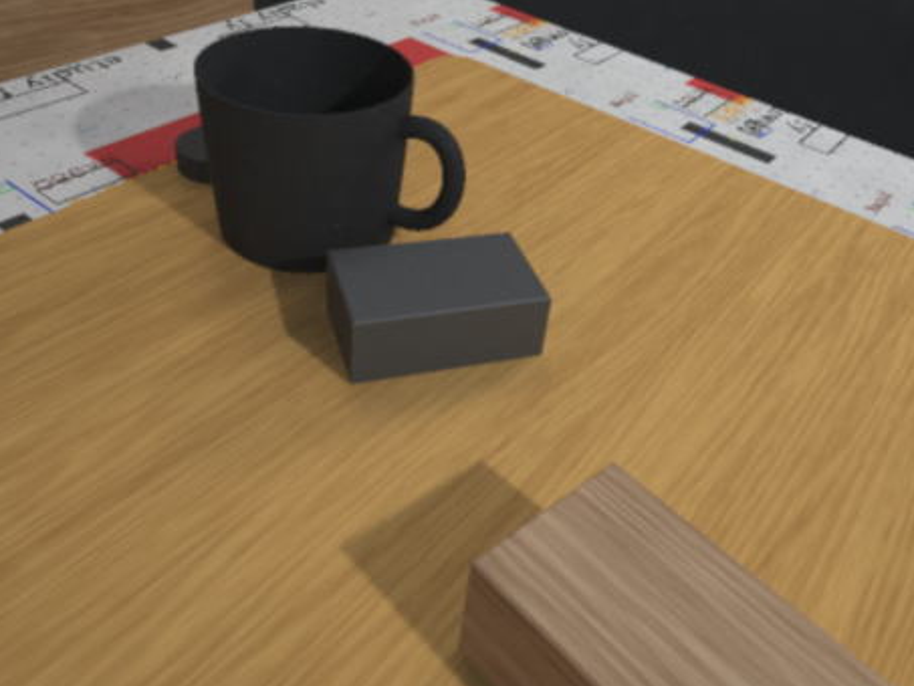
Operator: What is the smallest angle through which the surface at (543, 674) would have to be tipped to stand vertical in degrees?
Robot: 0
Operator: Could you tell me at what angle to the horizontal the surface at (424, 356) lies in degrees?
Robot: 90
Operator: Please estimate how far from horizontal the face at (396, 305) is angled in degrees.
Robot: 1
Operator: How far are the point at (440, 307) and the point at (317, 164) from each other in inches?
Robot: 3.0
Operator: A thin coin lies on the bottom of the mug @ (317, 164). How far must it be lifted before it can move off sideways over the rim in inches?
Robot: 2.8
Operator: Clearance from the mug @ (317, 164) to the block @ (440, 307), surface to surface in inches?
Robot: 0.7
